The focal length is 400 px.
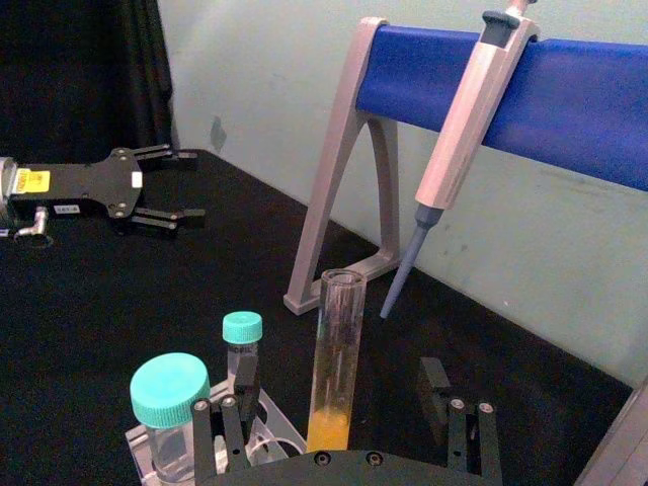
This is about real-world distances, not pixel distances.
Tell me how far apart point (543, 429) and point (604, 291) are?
5.39 inches

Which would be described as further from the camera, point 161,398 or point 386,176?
point 386,176

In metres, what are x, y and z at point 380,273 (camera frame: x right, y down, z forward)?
(0.071, 0.037, 0.485)

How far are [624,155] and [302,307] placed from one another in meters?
0.295

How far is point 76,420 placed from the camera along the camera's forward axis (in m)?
0.295

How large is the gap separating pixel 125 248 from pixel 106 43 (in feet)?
1.876

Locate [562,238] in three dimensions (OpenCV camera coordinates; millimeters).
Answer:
(223, -4, 366)

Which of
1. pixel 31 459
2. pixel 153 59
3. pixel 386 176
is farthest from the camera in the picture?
pixel 153 59

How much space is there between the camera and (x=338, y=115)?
349 millimetres

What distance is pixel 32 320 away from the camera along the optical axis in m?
0.385

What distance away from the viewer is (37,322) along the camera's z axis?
38.3cm

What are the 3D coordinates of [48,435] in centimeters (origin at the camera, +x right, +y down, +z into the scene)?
(-19.6, 13.8, 28.4)

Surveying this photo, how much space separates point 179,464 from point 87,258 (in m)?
0.371

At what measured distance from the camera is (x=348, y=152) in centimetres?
36.0

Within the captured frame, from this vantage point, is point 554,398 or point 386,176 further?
point 386,176

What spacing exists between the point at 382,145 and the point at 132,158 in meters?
0.238

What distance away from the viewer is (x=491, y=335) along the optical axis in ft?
1.319

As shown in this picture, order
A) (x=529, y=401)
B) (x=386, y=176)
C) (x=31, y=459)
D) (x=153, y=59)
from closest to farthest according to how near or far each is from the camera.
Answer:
(x=31, y=459), (x=529, y=401), (x=386, y=176), (x=153, y=59)

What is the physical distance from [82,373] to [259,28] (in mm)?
529

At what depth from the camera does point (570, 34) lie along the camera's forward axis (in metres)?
0.315

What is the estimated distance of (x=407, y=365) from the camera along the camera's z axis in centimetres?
36.6

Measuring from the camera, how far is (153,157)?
0.383m

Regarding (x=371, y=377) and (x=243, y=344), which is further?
(x=371, y=377)
